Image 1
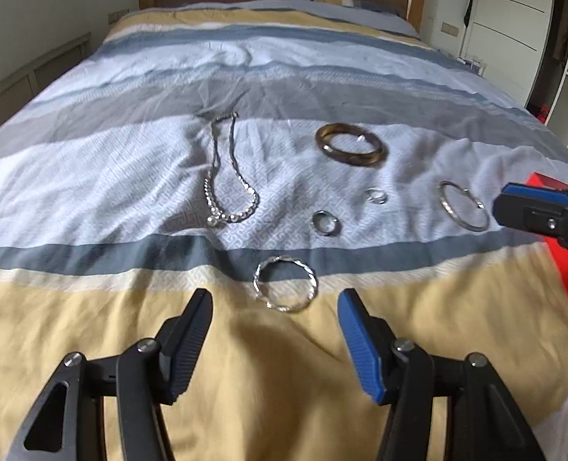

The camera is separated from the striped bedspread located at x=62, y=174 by 21.3 cm.
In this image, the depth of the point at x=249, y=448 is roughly 9.9 cm.
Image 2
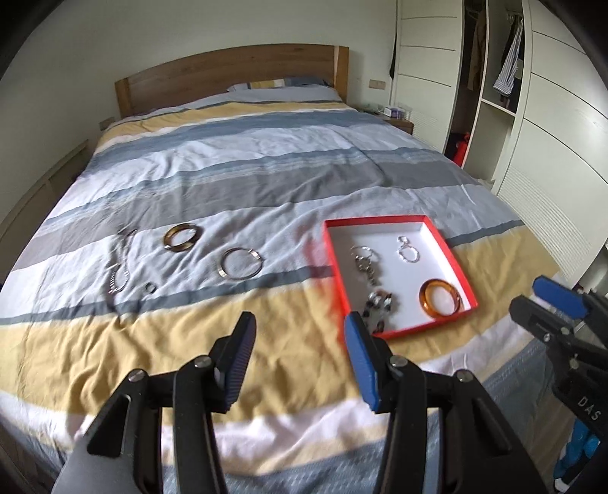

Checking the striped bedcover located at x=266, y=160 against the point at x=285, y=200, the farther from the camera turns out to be the striped bedcover located at x=266, y=160.
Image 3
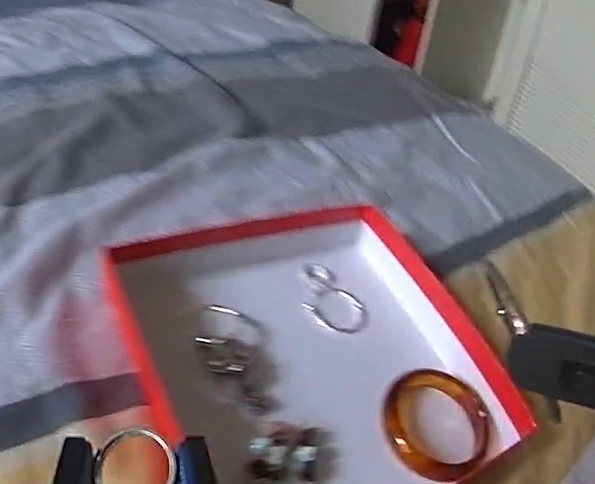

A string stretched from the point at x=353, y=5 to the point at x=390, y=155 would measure 132.1 cm.
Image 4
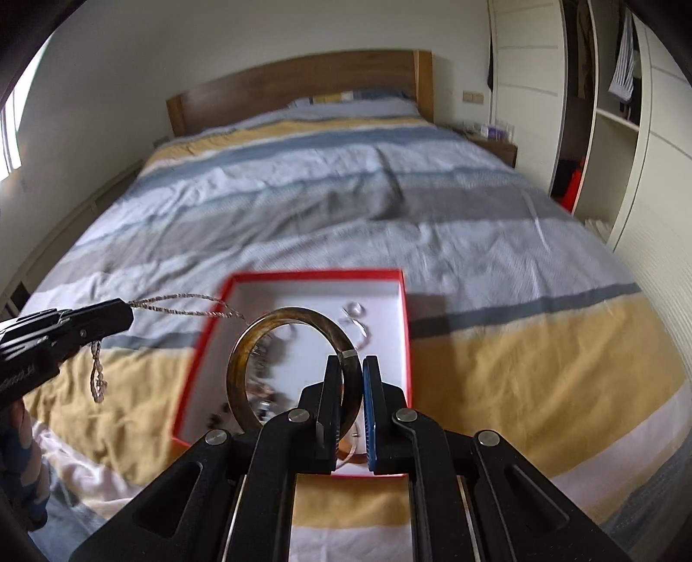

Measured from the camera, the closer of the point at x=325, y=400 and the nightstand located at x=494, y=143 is the point at x=325, y=400.
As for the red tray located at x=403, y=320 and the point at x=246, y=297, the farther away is the point at x=246, y=297.
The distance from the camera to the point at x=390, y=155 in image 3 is 55.2 cm.
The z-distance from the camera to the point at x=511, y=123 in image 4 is 126.9 cm.
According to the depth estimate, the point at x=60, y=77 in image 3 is 55.8 cm from the camera.
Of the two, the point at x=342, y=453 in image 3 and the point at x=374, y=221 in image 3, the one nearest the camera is the point at x=342, y=453 in image 3.
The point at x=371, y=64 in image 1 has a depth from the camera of 53.3 cm.
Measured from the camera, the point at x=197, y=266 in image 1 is 16.2 cm away.
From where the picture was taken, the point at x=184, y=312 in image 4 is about 30.9 cm away.
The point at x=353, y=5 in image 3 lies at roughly 166.6 cm from the camera.
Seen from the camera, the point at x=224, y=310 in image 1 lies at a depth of 14.5 cm.
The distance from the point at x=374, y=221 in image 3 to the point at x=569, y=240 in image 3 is 27.2 cm.
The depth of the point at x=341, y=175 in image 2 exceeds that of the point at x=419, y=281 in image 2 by 21.3 cm.
